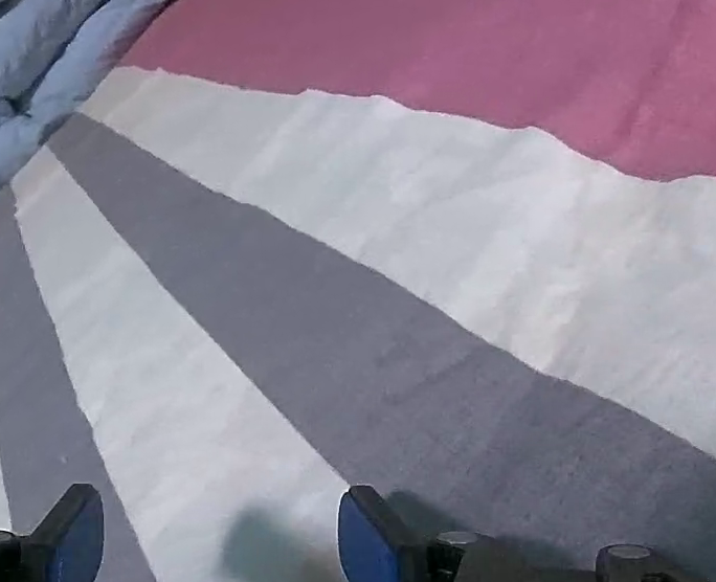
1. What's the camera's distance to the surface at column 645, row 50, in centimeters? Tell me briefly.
About 18.4 cm.
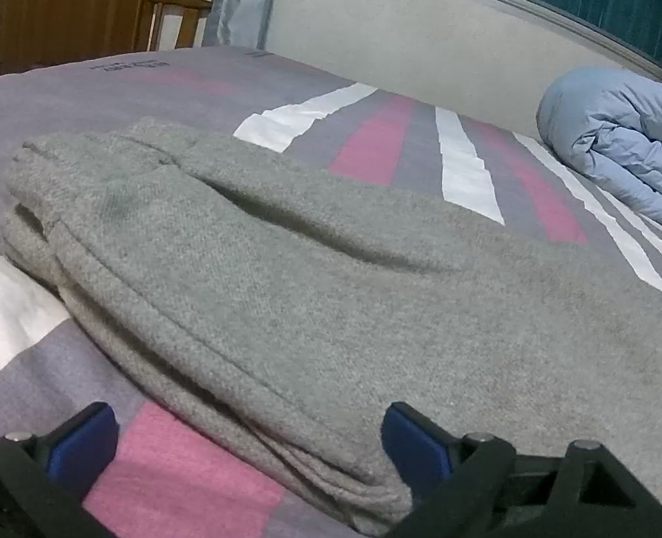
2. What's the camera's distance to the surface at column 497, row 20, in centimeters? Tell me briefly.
About 148.2 cm.
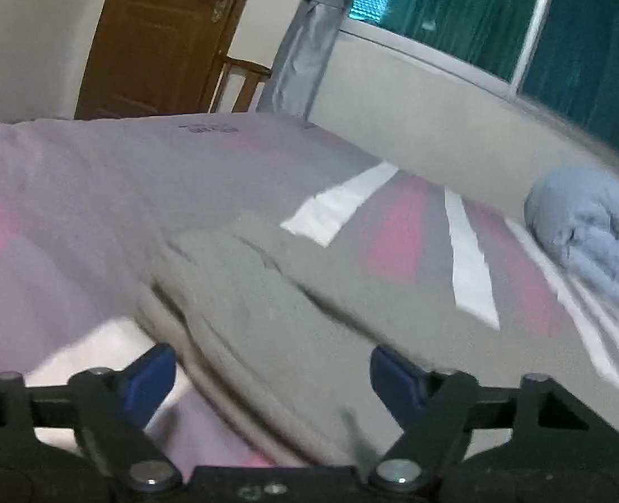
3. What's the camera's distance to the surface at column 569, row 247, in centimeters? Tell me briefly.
About 80.1 cm.
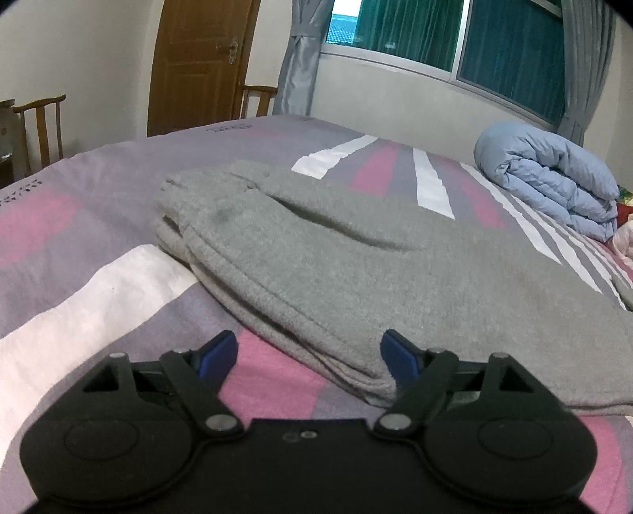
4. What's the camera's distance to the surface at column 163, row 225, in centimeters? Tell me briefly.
About 19.2 cm.
